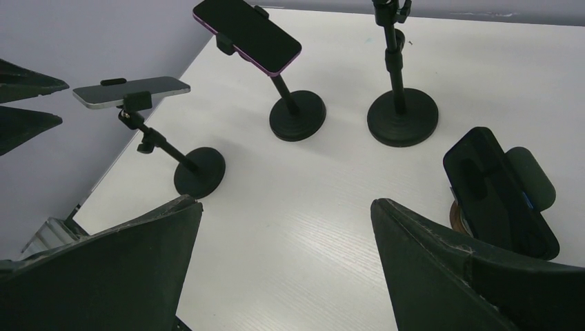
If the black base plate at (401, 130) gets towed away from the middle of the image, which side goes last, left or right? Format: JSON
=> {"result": "left"}
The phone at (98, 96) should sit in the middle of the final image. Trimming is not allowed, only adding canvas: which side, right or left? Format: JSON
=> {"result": "left"}
